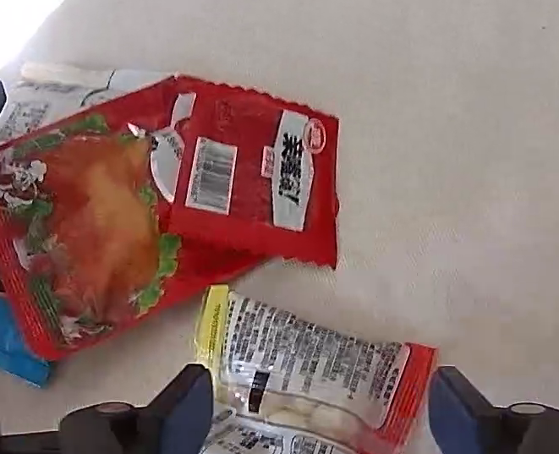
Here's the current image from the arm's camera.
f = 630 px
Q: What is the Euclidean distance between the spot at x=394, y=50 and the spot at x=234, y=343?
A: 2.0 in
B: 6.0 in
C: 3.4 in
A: B: 6.0 in
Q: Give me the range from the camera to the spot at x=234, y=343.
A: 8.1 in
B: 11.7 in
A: A: 8.1 in
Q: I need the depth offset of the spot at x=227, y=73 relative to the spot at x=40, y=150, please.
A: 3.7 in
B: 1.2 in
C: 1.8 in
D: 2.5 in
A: C: 1.8 in
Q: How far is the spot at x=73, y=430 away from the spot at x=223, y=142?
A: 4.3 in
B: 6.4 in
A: B: 6.4 in
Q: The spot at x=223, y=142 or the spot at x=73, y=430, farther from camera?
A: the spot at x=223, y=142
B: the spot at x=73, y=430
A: A: the spot at x=223, y=142
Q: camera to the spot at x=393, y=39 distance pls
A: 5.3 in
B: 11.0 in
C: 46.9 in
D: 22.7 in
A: B: 11.0 in
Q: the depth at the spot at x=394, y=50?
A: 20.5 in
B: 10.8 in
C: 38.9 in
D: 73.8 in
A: B: 10.8 in
